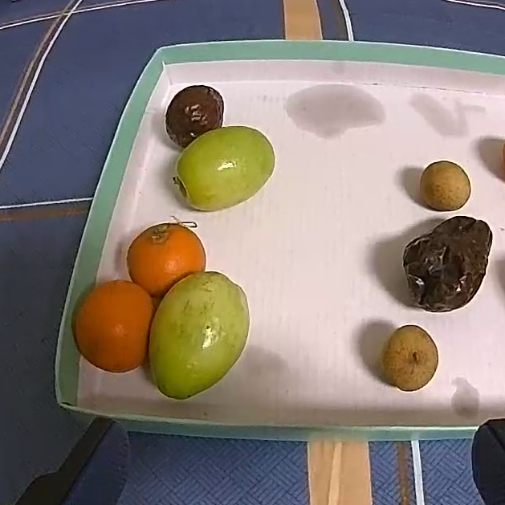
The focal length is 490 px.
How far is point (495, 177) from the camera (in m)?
0.260
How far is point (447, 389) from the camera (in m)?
0.205
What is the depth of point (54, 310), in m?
0.226
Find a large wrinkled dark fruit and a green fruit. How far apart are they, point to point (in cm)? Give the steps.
Large wrinkled dark fruit: at (444, 264), depth ≈ 19.9 cm
Green fruit: at (199, 333), depth ≈ 18.2 cm
Gap across the image ≈ 10.1 cm
Depth gap = 19.9 - 18.2 = 1.7 cm
Total distance = √(gap across the image² + depth gap²) = √(10.1² + 1.7²) = 10.2 cm
